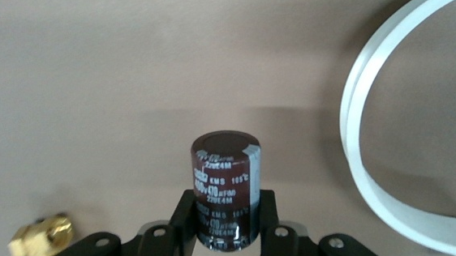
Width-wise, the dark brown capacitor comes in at 0.028 m.
